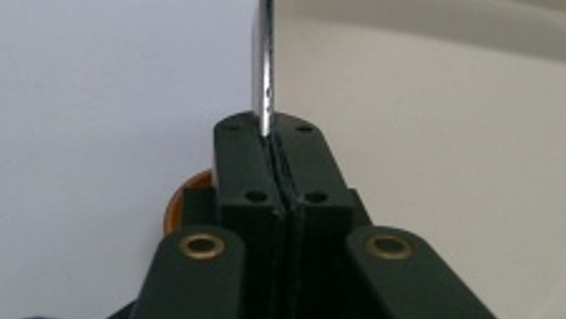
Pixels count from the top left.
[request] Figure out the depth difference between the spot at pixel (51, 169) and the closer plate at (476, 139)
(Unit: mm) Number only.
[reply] 36
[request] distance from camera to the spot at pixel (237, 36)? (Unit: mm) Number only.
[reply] 344
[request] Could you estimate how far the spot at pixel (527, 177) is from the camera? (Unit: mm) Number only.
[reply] 197
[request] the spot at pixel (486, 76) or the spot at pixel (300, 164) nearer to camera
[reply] spot at pixel (300, 164)
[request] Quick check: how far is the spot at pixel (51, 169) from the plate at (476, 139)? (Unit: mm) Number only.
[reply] 170
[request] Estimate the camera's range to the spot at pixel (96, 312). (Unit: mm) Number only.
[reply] 185
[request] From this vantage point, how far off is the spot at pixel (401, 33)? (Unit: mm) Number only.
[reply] 194
